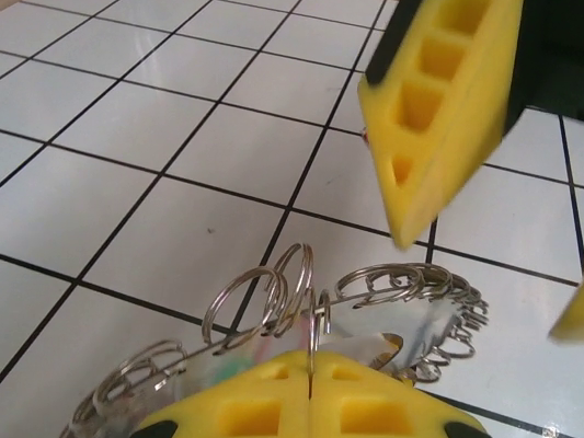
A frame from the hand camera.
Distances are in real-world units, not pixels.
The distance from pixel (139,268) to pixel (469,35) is 23 centimetres.
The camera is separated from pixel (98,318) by 25 centimetres.
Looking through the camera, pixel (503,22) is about 9 centimetres away.
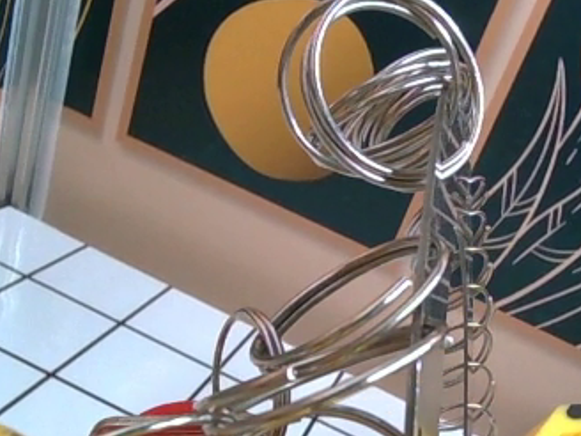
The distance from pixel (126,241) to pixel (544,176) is 46 centimetres.
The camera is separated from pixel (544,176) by 65 centimetres.
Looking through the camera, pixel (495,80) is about 64 centimetres away.
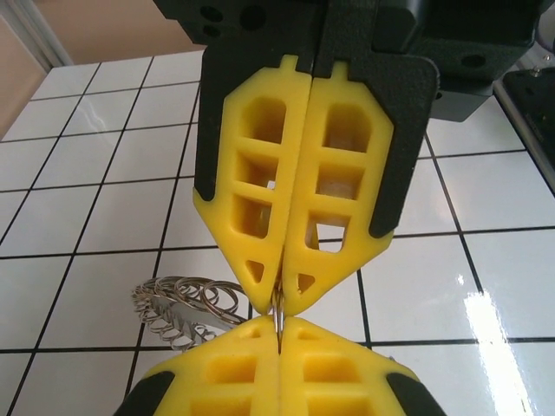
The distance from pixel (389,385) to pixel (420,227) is 30 centimetres.
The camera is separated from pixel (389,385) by 6 centimetres.
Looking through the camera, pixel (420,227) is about 34 centimetres away.
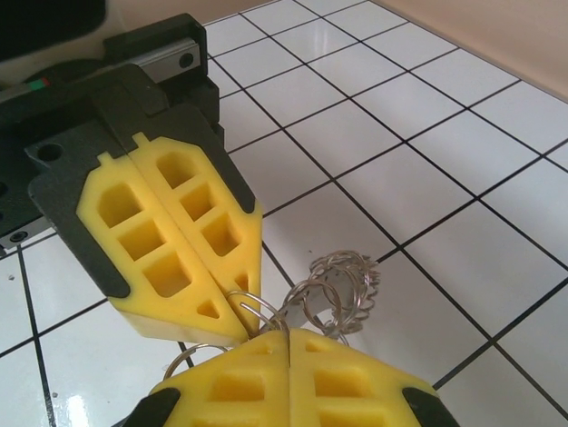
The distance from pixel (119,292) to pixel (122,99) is 6 centimetres.
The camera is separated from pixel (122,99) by 11 centimetres.
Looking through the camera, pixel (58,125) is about 10 centimetres away.
